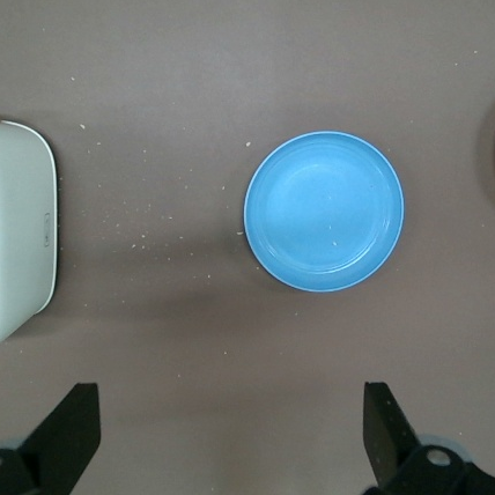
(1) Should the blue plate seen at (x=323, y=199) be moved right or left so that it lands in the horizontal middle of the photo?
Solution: left
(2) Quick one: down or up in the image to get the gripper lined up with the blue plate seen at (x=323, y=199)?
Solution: up
